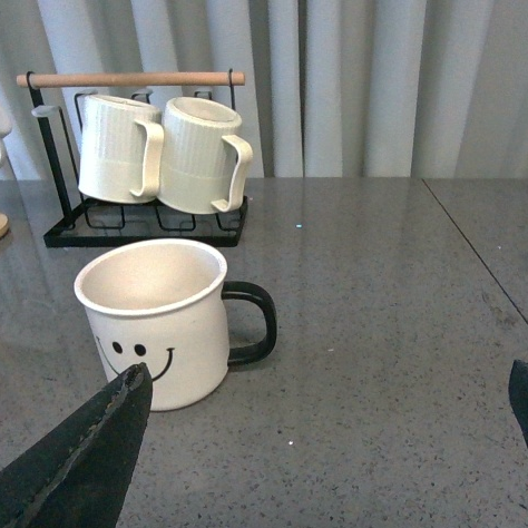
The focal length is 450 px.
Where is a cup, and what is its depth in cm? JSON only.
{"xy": [153, 294], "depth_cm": 33.5}
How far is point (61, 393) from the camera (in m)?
0.310
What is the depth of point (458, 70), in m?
0.637
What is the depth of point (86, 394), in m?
0.309
